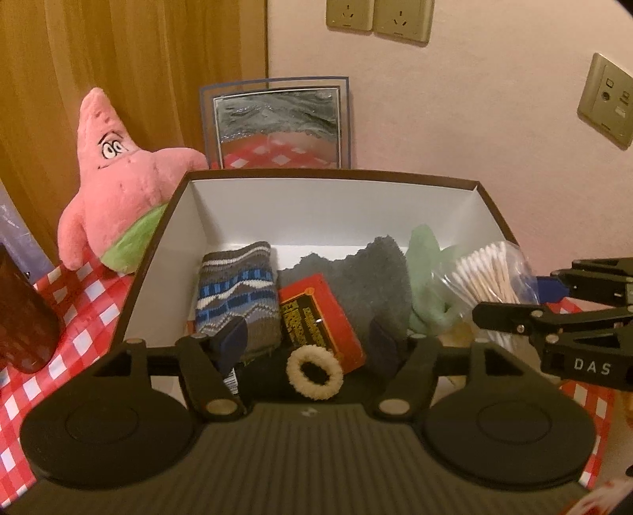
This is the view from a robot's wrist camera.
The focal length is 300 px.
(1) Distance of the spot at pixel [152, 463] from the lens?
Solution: 4 cm
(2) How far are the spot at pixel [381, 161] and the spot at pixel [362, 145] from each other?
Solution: 4 cm
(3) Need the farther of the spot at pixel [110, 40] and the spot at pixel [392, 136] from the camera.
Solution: the spot at pixel [392, 136]
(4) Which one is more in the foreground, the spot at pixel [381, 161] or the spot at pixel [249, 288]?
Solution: the spot at pixel [249, 288]
